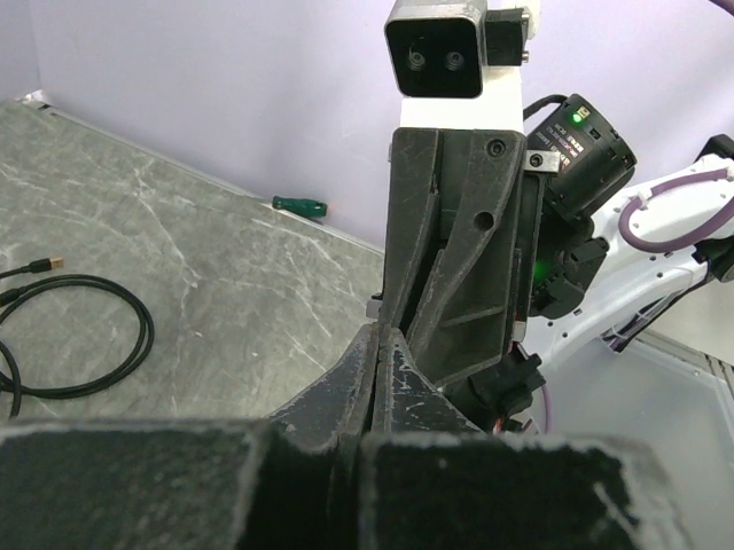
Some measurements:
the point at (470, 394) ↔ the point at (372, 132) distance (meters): 0.397
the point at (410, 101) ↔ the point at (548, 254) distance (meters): 0.152
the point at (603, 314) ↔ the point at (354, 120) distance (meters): 0.434
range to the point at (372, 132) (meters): 0.719
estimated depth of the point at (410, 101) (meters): 0.240
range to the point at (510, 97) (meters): 0.221
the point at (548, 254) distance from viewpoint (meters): 0.328
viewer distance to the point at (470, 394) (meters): 0.542
